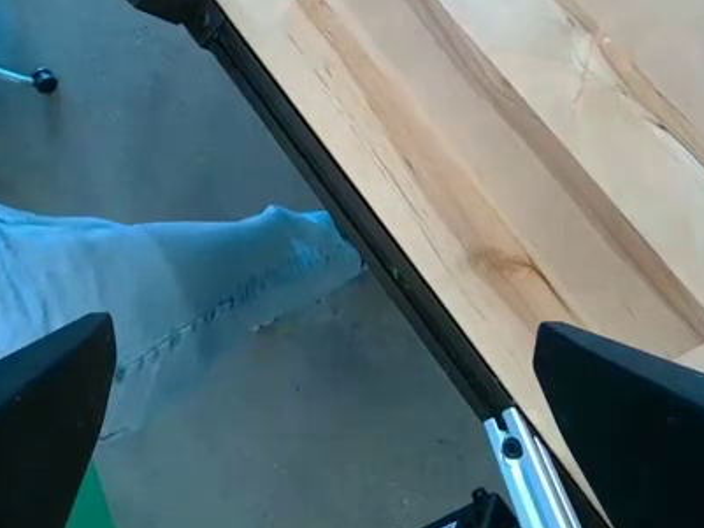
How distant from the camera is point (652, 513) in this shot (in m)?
0.086

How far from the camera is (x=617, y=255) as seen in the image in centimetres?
28.5

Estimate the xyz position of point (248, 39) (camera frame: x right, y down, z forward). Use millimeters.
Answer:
(-64, -139, 343)

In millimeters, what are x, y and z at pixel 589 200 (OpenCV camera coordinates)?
(112, -30, 286)

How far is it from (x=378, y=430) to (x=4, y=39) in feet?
5.072

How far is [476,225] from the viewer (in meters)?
0.307

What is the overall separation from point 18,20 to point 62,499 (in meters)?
1.900

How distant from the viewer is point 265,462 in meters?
1.361

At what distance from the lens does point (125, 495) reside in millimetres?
1560

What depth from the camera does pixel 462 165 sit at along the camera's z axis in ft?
1.003

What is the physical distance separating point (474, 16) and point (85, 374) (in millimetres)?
271

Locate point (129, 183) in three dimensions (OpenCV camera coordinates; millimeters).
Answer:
(-594, -215, 1457)

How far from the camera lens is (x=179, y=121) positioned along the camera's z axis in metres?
1.371

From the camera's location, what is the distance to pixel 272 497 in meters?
1.363

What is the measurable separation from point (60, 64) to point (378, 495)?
4.590ft

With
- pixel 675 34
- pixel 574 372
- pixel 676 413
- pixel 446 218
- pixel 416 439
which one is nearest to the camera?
pixel 676 413

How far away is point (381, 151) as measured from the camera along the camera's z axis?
32.1 cm

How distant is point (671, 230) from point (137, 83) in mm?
1407

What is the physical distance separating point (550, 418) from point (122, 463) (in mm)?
1533

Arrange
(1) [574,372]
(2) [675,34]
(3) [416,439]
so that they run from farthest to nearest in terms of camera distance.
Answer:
(3) [416,439], (2) [675,34], (1) [574,372]

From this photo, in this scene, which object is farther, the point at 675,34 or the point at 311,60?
the point at 311,60

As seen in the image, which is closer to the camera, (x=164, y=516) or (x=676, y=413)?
(x=676, y=413)

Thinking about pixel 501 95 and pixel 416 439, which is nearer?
pixel 501 95
